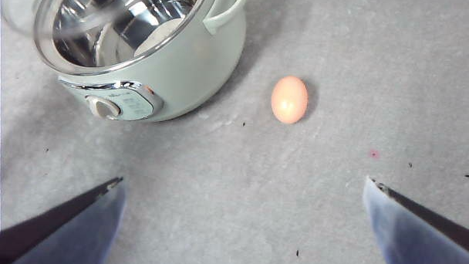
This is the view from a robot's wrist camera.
> what depth is the egg at
Report lengths in inches.
15
> Would you say the egg is left or right of the gripper?
right
